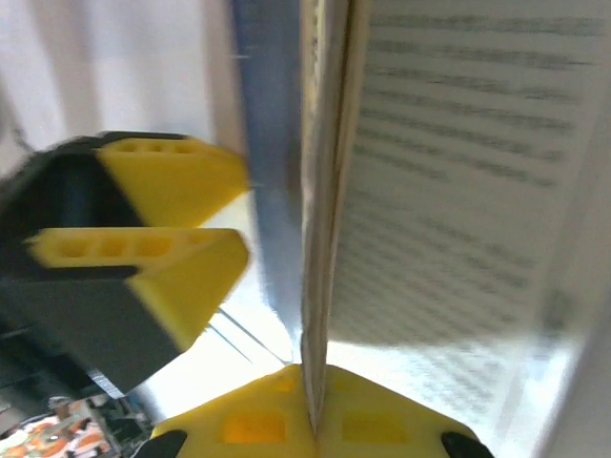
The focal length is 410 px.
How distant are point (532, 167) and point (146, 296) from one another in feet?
0.355

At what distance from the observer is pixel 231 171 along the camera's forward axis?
0.185 m

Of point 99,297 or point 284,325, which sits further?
point 284,325

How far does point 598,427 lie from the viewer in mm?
109

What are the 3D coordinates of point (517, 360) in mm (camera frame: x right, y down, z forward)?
(63, 39, 120)

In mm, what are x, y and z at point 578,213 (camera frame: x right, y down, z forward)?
(62, -3, 92)

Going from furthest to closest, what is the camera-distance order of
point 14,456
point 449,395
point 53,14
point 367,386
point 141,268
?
point 14,456 → point 53,14 → point 449,395 → point 141,268 → point 367,386

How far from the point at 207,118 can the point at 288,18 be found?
0.078 meters

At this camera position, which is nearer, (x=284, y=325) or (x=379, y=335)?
(x=379, y=335)

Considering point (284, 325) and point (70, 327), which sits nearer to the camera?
point (70, 327)

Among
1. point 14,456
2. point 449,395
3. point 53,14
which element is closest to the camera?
point 449,395

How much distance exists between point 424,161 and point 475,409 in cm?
8.9

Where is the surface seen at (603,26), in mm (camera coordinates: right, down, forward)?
(55, -38, 76)

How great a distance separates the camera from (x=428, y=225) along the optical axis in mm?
125

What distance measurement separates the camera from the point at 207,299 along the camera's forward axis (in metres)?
0.136

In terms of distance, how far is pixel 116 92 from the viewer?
26.5cm

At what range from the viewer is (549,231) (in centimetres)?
9.9

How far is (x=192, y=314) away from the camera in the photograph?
133 mm

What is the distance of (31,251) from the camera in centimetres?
12.4

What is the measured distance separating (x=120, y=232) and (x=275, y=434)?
0.297ft

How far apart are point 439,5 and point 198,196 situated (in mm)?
131

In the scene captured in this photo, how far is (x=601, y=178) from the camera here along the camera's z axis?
0.283ft

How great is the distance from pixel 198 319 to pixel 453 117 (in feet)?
0.322
